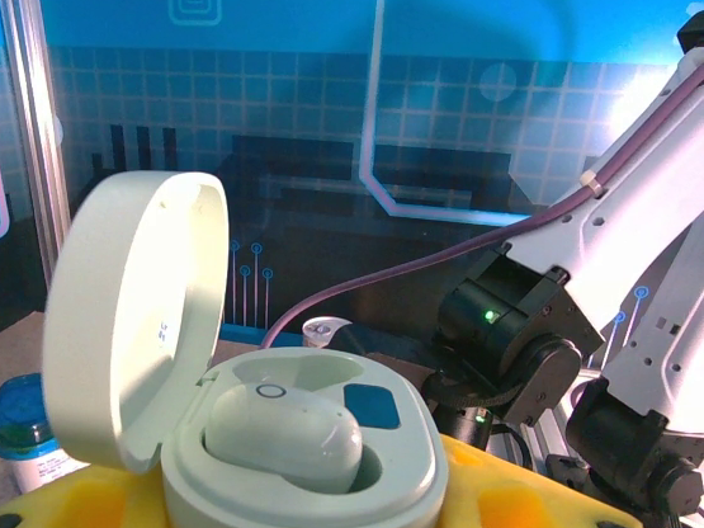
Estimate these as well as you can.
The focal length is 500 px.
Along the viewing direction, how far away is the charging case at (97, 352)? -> I'd estimate 5.1 cm.
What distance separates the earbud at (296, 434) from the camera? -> 6.2 cm.
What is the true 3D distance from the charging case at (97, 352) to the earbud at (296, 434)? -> It comes to 2.6 cm.
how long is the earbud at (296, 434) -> It's about 2.1 cm long.
